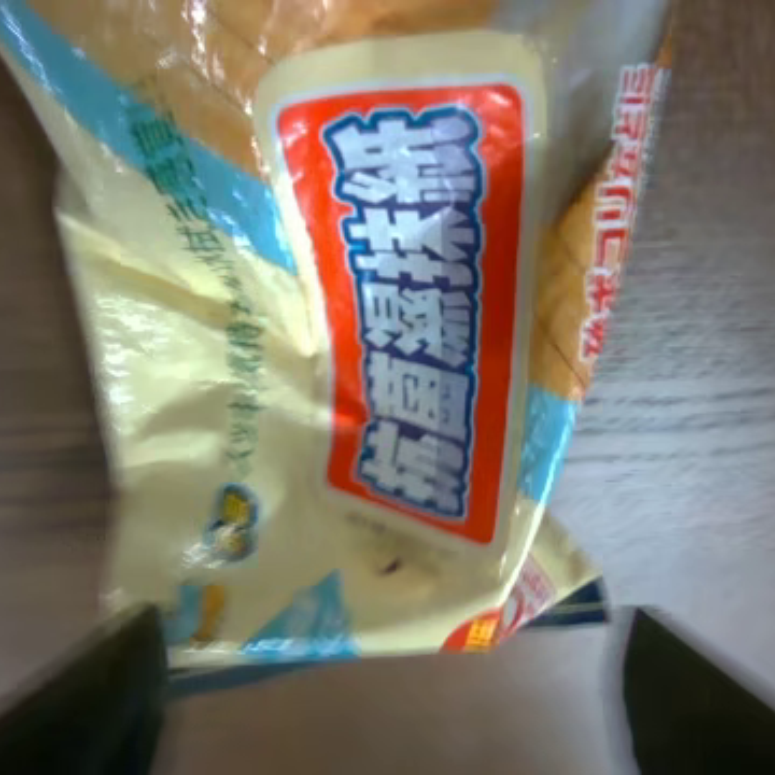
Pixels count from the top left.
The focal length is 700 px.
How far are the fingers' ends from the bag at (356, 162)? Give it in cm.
7.7 centimetres

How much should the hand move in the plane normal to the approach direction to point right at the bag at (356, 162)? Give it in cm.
left 0.6 centimetres and up 5.6 centimetres

